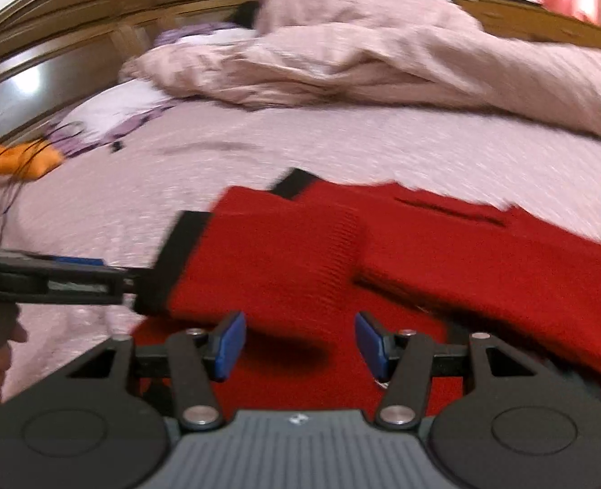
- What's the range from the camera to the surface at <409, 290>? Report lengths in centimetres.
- Roughly 24.6 centimetres.
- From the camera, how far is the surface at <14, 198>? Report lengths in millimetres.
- Roughly 544 millimetres.
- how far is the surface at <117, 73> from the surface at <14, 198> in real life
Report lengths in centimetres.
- Roughly 75.6 centimetres.
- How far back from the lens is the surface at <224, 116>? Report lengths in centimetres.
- Roughly 70.9 centimetres.
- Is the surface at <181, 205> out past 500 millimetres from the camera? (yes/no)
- No.
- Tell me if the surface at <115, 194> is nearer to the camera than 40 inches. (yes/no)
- Yes.
